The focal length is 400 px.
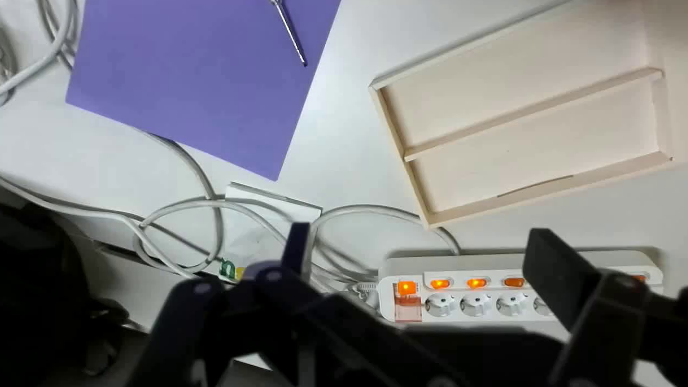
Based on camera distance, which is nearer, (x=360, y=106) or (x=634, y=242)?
(x=360, y=106)

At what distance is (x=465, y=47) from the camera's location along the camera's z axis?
1.275 ft

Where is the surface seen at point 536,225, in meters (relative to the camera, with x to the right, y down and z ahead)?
(0.235, 0.039, 0.490)

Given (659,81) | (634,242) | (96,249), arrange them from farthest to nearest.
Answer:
(96,249)
(634,242)
(659,81)

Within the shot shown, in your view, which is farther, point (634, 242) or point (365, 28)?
point (634, 242)

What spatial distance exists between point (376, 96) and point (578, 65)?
19.9 centimetres

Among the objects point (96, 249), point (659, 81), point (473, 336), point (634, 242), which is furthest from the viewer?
point (96, 249)

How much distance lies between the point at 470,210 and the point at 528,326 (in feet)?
0.696

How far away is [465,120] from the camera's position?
43.6cm

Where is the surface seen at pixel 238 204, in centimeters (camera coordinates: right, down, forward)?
(-13.8, 1.5, 52.3)

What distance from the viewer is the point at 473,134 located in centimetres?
42.9

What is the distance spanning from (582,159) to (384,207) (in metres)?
0.227

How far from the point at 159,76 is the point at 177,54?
0.036 meters

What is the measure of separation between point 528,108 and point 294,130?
0.257 metres

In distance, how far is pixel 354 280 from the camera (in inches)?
22.29

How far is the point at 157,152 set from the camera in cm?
51.2

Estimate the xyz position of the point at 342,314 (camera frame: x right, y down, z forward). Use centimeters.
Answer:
(0.0, 2.8, 9.2)

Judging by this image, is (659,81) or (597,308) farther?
(659,81)

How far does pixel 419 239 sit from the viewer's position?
1.716 ft

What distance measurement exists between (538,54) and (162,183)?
0.471 meters

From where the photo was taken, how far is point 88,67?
1.530 feet

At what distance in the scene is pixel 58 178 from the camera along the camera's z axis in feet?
1.826

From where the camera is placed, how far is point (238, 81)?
45.1 cm
